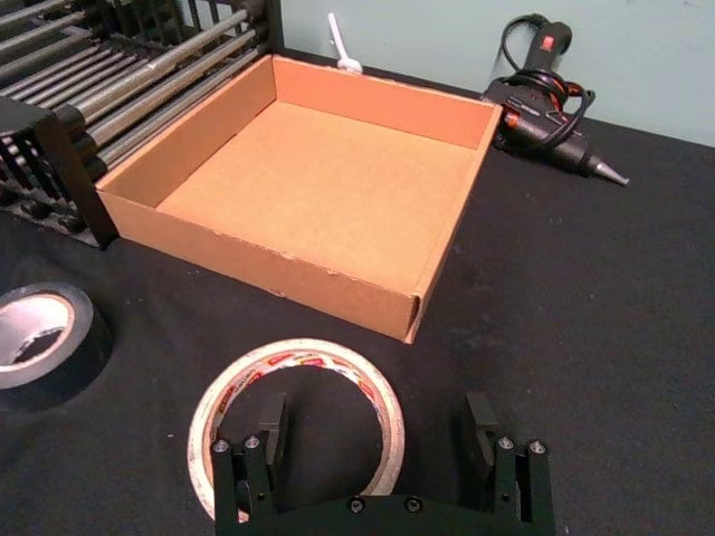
Input: Give me the range from the camera to the white tape seen at column 302, row 352. [mm] Reply in plain English.
Output: I'd say 221 millimeters.
Input: Estimate, in the real 3D scene, the distance from the silver tape seen at column 39, row 341 to the glue gun seen at column 547, row 117. [mm] Reply in plain English.
Output: It comes to 355 millimeters.
Input: Quick one: depth of the silver tape seen at column 39, row 341 in mm? Reply in plain English.
Output: I'd say 228 millimeters.
Input: Compute the depth of the glue gun seen at column 547, row 117 in camera coordinates. [mm] Reply in plain English.
Output: About 324 millimeters from the camera.
Input: Am I right that the surface at column 146, row 111 is closer to the camera than the surface at column 363, row 404, or not?
Output: no
Input: Looking at this photo, is the surface at column 515, row 395 or the surface at column 608, row 63 farther from where the picture was taken? Reply in plain English.
Output: The surface at column 608, row 63 lies farther out.
Input: What's the depth of the surface at column 371, row 268 in this frame in mm? Reply in plain English.
Output: Approximately 263 millimeters.
